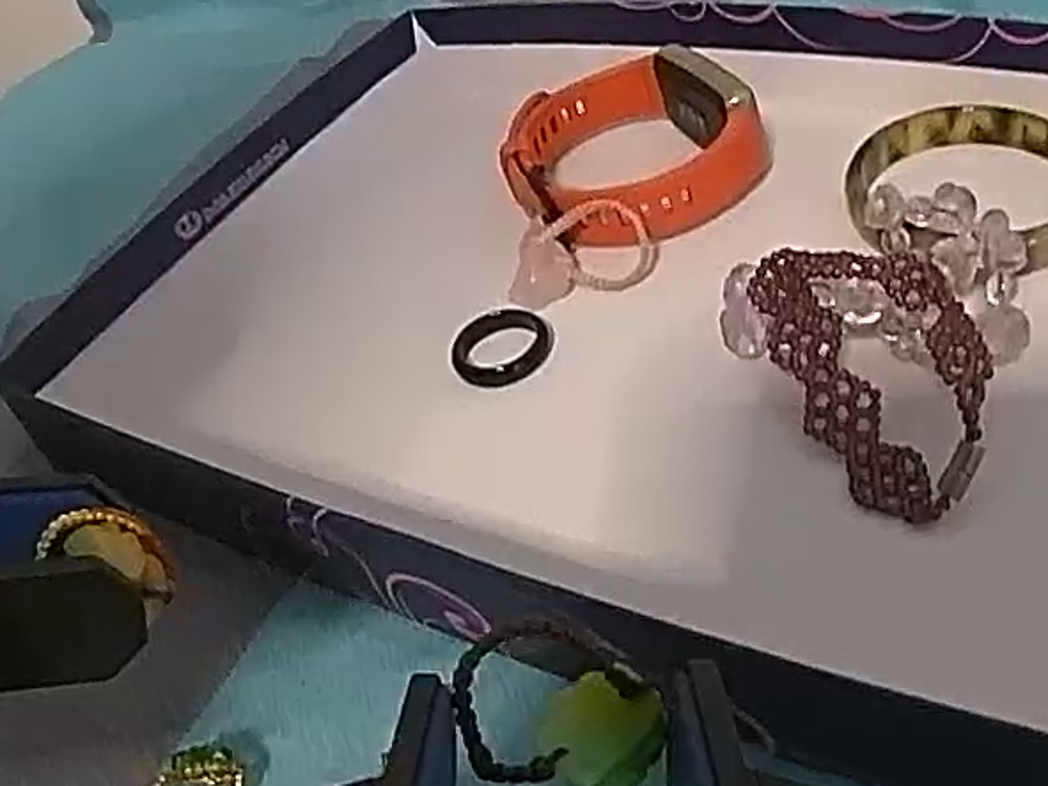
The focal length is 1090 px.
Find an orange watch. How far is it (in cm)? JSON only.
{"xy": [681, 87], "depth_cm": 27.3}
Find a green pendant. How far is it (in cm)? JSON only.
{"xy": [602, 728], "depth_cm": 12.3}
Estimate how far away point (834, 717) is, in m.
0.138
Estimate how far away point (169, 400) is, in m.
0.265
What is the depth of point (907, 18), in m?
0.252
